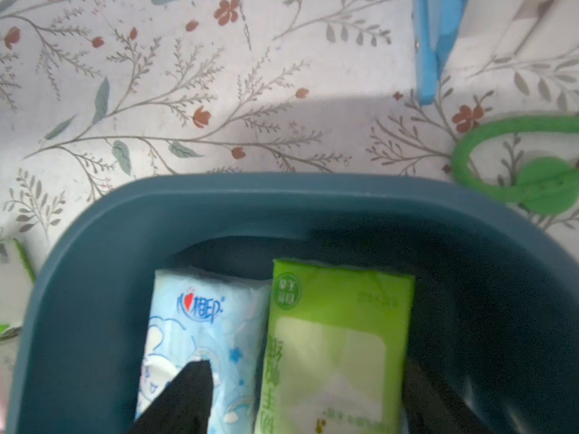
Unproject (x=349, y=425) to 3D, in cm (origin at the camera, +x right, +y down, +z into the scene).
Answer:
(1.9, 6.2, 9.7)

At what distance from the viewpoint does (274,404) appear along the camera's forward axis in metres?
0.106

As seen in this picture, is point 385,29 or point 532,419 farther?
point 385,29

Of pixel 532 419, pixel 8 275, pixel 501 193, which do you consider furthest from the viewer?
pixel 8 275

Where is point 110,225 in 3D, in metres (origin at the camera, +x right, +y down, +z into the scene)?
(-0.058, 0.003, 0.102)

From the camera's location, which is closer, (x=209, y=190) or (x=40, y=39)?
(x=209, y=190)

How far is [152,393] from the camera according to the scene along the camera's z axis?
0.410ft

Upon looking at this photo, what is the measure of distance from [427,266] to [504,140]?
61mm

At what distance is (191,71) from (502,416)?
0.680ft

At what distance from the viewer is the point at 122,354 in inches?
5.17

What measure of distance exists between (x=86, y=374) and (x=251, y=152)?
11.0 centimetres

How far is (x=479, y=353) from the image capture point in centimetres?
11.3

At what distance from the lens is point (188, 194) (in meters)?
0.090

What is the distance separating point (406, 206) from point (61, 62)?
0.802 feet

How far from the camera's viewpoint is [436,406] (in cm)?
7.4

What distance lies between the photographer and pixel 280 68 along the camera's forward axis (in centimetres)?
16.0

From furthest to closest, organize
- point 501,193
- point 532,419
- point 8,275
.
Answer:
point 8,275 → point 501,193 → point 532,419

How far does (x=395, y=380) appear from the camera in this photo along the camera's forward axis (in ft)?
0.310

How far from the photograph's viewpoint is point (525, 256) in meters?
0.067

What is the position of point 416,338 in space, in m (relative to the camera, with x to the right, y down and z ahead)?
(0.054, 0.047, 0.125)

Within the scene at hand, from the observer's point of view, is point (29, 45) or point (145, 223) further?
point (29, 45)

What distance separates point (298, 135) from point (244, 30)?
0.068m

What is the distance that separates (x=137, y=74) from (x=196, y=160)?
6.9 cm
